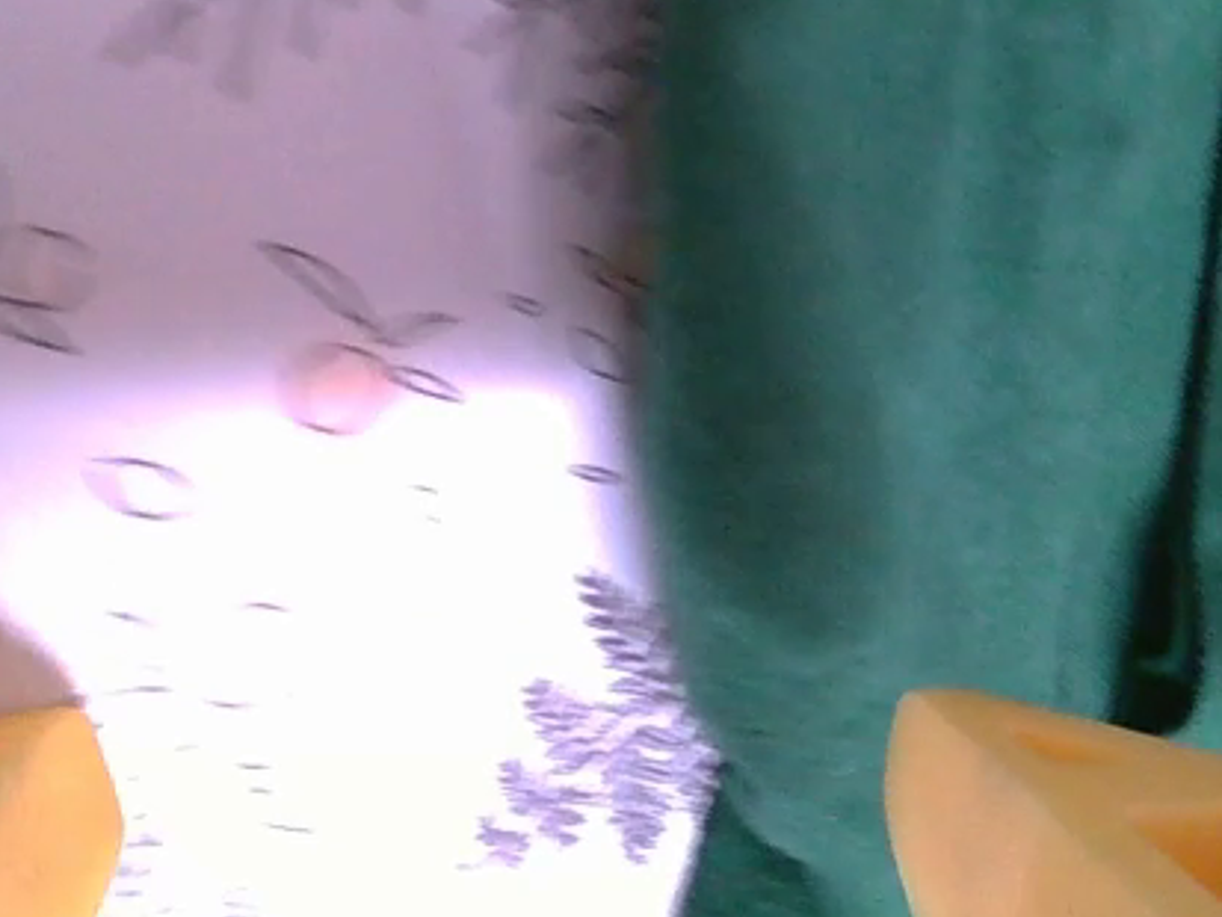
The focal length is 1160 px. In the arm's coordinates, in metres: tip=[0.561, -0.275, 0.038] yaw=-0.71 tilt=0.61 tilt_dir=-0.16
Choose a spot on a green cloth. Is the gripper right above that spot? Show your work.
Green cloth: at (1028, 380)
Spot straight below the gripper: (404, 673)
Error right in the image ≈ 0.078 m
Error up in the image ≈ 0.020 m
Image right, in the arm's axes = (cos(yaw), sin(yaw)) = (cos(-0.71), sin(-0.71)) = (0.758, -0.652)
Image up, in the arm's axes = (-sin(yaw), cos(yaw)) = (0.652, 0.758)
Move = error right × image right + error up × image up = 0.078 × (0.758, -0.652) + 0.020 × (0.652, 0.758) = (0.072, -0.036) m
Goal = tip + move = (0.561, -0.275) + (0.072, -0.036) = (0.633, -0.311) m
Distance to move = √(0.072² + (-0.036)²) = 0.080 m
Lined up (within 0.02 m)? 0.080 ≥ 0.02, so no
